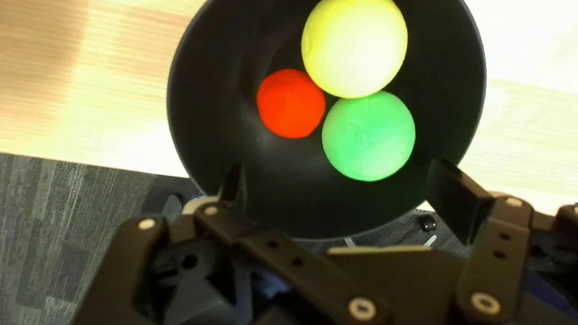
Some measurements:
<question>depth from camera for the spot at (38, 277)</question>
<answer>1398 millimetres</answer>
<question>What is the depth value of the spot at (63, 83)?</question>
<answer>232 millimetres</answer>
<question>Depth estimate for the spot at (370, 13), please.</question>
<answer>164 millimetres</answer>
